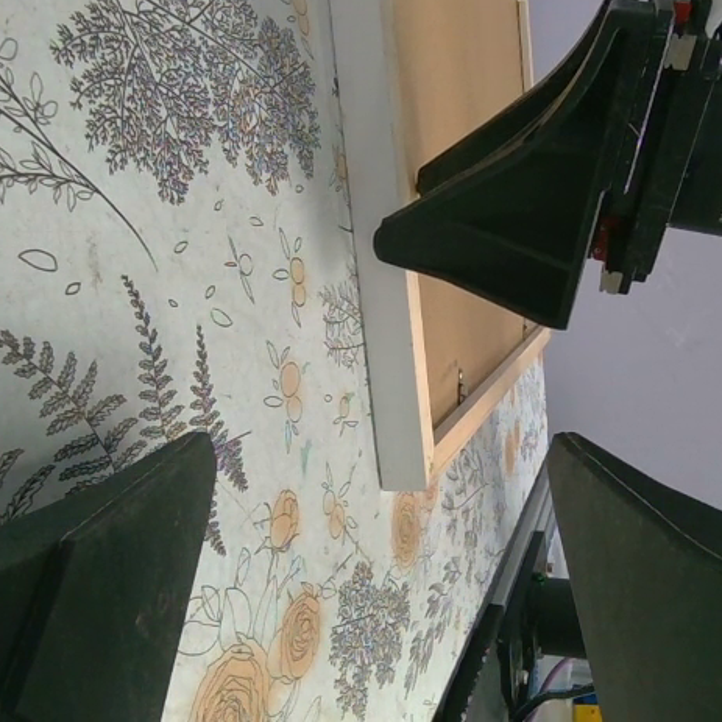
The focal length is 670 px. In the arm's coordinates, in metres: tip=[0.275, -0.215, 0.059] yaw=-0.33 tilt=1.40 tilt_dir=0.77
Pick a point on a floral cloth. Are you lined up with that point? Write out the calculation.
Floral cloth: pixel (42, 276)
Spot straight below the gripper: (189, 443)
Error right in the image ≈ -0.049 m
Error up in the image ≈ 0.029 m
Image right, in the arm's axes = (cos(yaw), sin(yaw)) = (cos(-0.33), sin(-0.33)) = (0.946, -0.324)
Image up, in the arm's axes = (-sin(yaw), cos(yaw)) = (0.324, 0.946)
Move = error right × image right + error up × image up = -0.049 × (0.946, -0.324) + 0.029 × (0.324, 0.946) = (-0.037, 0.043) m
Goal = tip + move = (0.275, -0.215) + (-0.037, 0.043) = (0.238, -0.172) m
Length of the move = √((-0.037)² + 0.043²) = 0.057 m
Lined up (within 0.02 m)? 0.057 ≥ 0.02, so no
